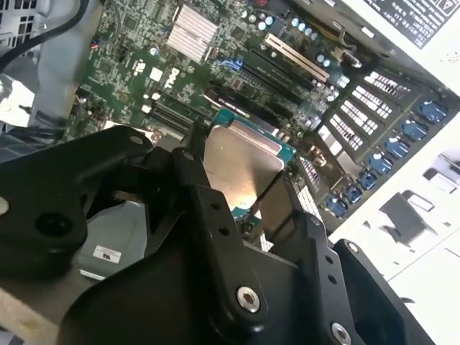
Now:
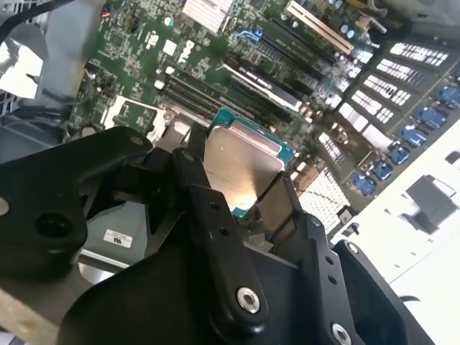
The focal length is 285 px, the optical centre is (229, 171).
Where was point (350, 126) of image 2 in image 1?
[327, 149]
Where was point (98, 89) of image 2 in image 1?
[89, 112]
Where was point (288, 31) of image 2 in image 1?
[267, 60]
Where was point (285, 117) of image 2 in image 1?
hidden
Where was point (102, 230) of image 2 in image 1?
[92, 246]
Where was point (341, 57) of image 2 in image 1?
[318, 83]
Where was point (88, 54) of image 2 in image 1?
[79, 79]
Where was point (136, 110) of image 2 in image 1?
hidden
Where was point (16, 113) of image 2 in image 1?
[11, 133]
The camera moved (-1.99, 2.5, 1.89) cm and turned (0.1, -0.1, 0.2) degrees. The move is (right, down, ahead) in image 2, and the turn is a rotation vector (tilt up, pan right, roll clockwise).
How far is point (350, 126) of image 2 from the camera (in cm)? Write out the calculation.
Match in image 1: (327, 149)
Lens distortion: small
Corrected for the turn = (327, 149) rotated by (-0.1, 0.1, -0.2) degrees = (327, 149)
Parallax in x = 327 - 350 = -23 px
Pixels from centre = 327 - 229 = 98 px
Depth = (focal length * move right - pixels from centre * move ahead) / parallax = (285 * (-1.99) - 98 * 1.89) / (-23) = (-567.15 - 185.22) / (-23) = -752.37 / (-23) = 32.7 cm
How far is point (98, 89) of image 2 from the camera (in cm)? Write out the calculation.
Match in image 1: (89, 112)
Lens distortion: small
Corrected for the turn = (89, 112) rotated by (-0.1, 0.1, -0.2) degrees = (89, 113)
Parallax in y = 113 - 89 = 24 px
Pixels from centre = 113 - 171 = -58 px
Depth = (focal length * move down - pixels from centre * move ahead) / parallax = (285 * 2.5 - (-58) * 1.89) / 24 = (712.5 - (-109.62)) / 24 = 822.12 / 24 = 34.3 cm
